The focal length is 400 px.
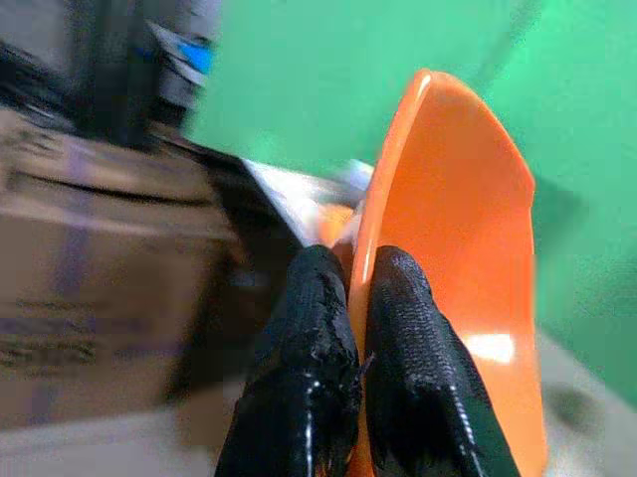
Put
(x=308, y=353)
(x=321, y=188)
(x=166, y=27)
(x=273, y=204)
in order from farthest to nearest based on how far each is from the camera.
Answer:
(x=166, y=27)
(x=321, y=188)
(x=273, y=204)
(x=308, y=353)

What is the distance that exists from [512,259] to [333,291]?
0.158 meters

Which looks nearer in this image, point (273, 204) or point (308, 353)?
point (308, 353)

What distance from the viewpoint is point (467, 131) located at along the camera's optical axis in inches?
5.41

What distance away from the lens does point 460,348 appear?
64mm

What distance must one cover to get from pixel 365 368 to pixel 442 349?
1.4 centimetres

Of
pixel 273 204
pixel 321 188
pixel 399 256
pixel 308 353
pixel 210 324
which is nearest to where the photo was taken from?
pixel 308 353

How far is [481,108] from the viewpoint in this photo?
13.2 cm

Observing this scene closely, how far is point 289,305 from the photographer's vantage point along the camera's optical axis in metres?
0.069

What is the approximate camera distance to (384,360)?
0.064 metres

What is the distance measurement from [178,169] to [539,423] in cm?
76.5

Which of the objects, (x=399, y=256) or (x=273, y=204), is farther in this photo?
(x=273, y=204)

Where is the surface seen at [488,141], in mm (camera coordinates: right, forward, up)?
(63, 151, 35)

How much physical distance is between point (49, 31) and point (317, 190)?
35.70 inches

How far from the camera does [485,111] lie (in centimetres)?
13.4

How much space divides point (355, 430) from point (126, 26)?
1144 mm

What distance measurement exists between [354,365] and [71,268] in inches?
25.98

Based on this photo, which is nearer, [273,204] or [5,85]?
[273,204]

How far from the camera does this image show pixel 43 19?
0.980m

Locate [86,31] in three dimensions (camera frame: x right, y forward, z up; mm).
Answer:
(-549, 938, 481)

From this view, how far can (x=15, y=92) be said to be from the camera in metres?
0.842

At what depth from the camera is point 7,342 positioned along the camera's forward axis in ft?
2.062

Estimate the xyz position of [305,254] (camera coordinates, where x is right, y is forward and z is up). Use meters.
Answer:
(-0.003, 0.081, -0.004)
